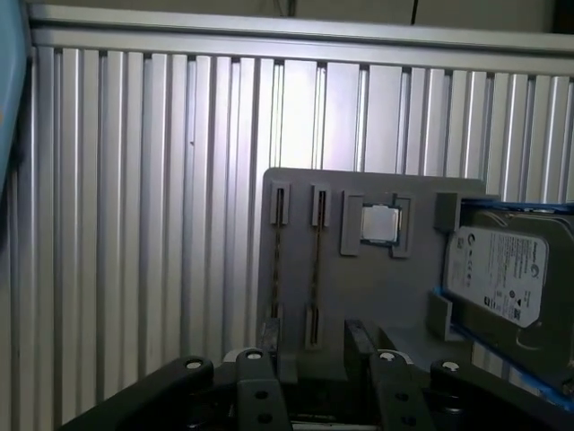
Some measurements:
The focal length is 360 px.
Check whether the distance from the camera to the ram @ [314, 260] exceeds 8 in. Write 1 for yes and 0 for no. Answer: 1
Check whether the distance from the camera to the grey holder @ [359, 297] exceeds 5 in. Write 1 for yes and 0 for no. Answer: 1
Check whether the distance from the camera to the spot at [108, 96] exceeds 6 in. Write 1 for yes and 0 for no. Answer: 1
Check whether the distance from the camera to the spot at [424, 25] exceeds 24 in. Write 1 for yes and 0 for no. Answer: 0
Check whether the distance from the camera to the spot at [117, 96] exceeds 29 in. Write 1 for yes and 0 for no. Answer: 0
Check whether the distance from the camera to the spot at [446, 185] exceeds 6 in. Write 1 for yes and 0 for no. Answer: 1
